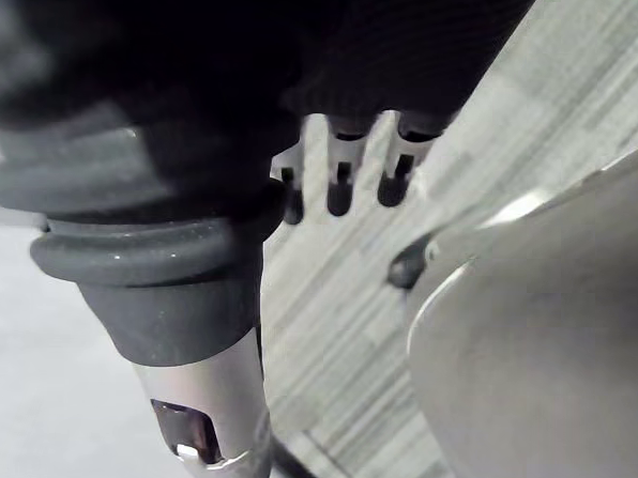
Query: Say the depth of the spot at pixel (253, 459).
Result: approx. 8.1 centimeters
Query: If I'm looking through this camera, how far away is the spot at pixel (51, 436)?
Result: approx. 38.5 centimeters
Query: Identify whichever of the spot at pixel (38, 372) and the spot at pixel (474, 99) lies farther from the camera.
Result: the spot at pixel (474, 99)
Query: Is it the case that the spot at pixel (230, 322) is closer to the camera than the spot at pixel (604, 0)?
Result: yes
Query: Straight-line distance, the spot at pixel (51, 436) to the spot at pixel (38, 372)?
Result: approx. 10.1 centimeters
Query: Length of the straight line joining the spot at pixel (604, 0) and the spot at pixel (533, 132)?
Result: approx. 21.8 centimeters
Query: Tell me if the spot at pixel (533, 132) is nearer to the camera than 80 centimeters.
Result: yes
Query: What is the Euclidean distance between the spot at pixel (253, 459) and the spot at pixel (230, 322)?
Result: approx. 4.5 centimeters
